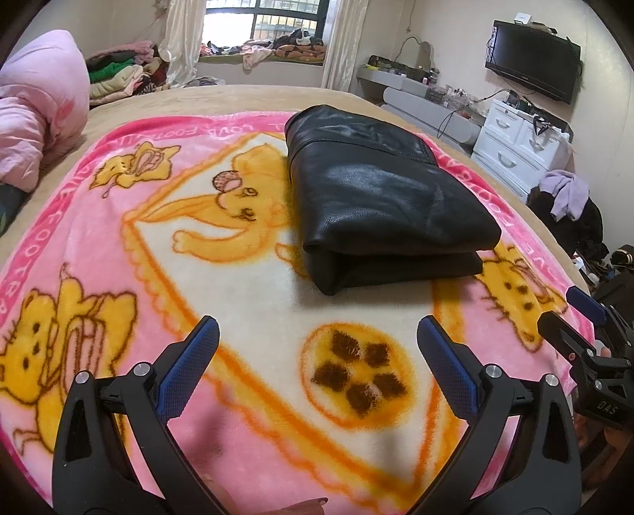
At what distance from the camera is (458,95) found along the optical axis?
4.916ft

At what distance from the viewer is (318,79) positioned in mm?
2298

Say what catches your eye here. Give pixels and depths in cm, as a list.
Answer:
- black leather garment (380, 202): 19.6 cm
- pink cartoon blanket (119, 246): 21.4 cm

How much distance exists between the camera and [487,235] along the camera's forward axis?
194 millimetres

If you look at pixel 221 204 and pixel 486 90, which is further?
pixel 486 90

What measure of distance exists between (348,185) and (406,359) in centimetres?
15.7

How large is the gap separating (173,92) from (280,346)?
1628 millimetres

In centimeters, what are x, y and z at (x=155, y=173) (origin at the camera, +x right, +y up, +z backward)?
(-27.4, 13.4, -33.5)

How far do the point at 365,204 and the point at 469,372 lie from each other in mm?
152

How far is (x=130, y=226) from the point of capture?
0.788ft

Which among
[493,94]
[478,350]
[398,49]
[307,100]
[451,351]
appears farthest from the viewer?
[398,49]

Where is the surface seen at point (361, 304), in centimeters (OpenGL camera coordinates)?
(4.1, -4.7, -21.7)

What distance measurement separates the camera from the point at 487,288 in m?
0.253

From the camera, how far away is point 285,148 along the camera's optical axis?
1.514 ft

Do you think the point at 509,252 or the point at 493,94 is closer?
the point at 509,252

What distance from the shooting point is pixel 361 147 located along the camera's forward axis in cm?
26.4

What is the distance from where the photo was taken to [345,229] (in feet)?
0.592

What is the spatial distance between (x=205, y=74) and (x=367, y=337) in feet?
9.578
